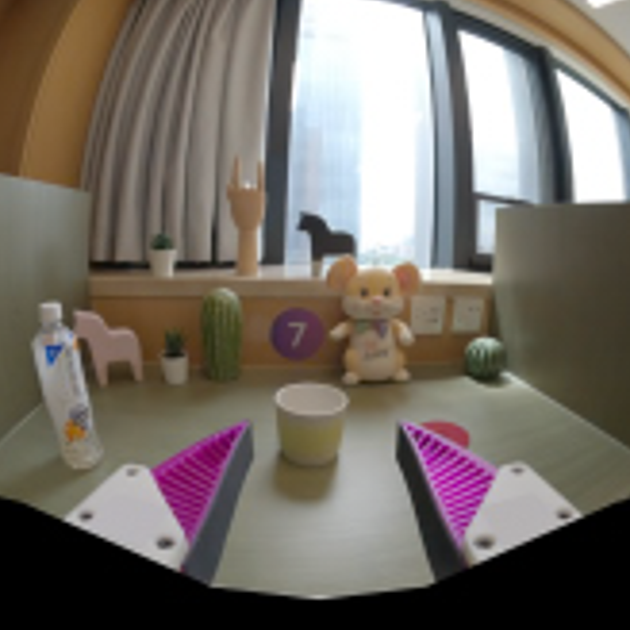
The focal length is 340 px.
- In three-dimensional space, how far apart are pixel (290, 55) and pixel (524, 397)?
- 137.5 centimeters.
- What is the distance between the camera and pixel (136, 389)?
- 59.2 centimeters.
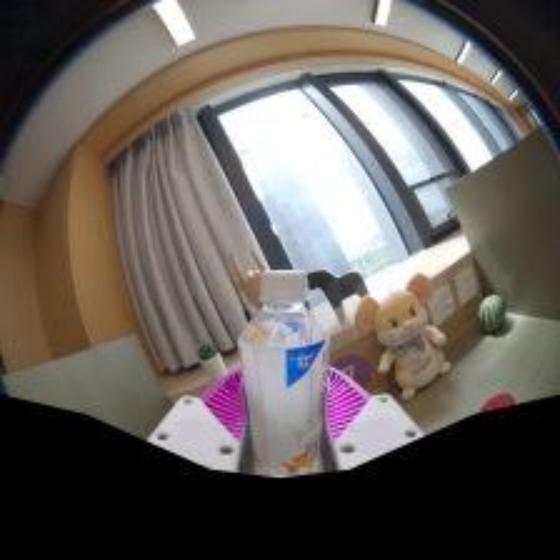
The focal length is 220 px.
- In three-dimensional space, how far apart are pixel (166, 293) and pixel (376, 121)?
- 154.8 centimeters.
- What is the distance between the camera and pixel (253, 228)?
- 99.4 centimeters.
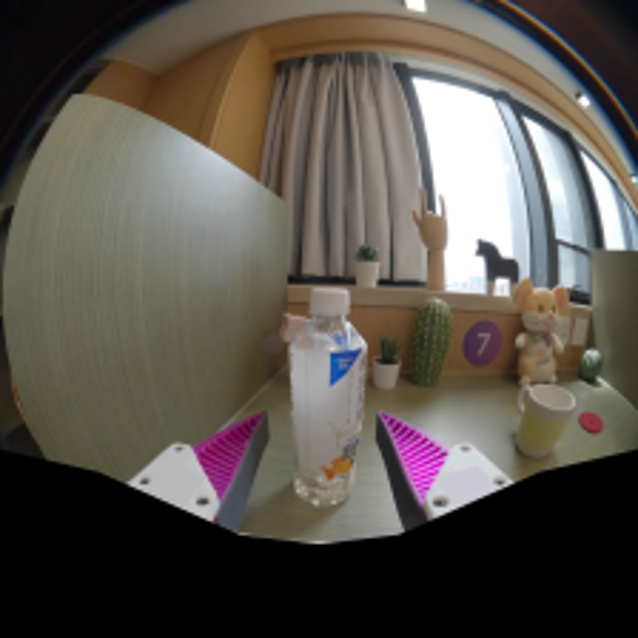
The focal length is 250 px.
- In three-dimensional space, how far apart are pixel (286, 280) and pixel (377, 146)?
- 66.1 centimeters.
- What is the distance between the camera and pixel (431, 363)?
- 47.7 centimeters.
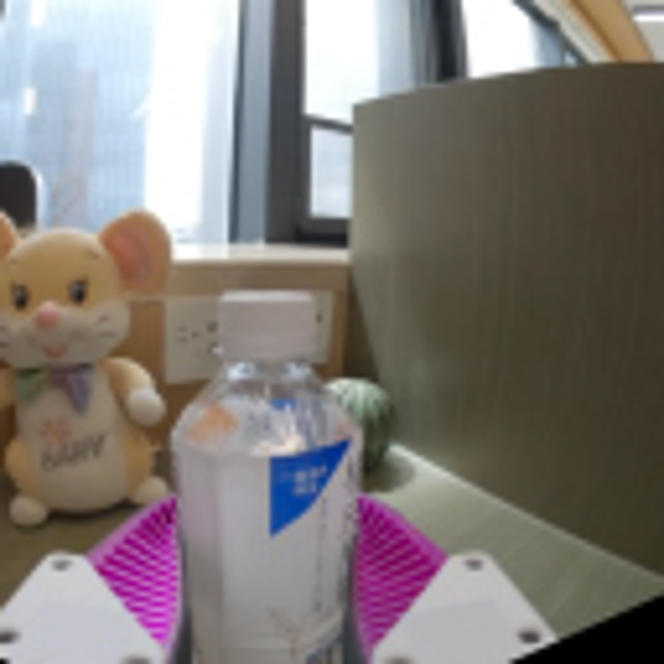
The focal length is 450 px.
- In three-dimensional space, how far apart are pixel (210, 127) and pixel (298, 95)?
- 23.9 centimeters.
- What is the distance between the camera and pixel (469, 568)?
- 9.8 centimeters.
